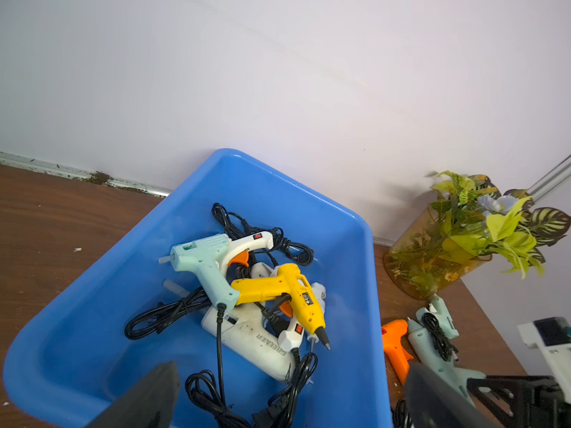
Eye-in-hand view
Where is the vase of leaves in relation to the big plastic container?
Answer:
The vase stands to the right of the container, near the wall.
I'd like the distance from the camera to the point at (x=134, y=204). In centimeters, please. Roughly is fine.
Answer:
42cm.
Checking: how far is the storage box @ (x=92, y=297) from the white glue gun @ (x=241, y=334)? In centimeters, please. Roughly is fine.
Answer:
17cm.
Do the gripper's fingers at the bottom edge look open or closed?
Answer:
Open
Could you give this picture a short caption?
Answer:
Glue guns in a blue bin
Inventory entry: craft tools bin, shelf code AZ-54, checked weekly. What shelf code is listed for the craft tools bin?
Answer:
AZ-54
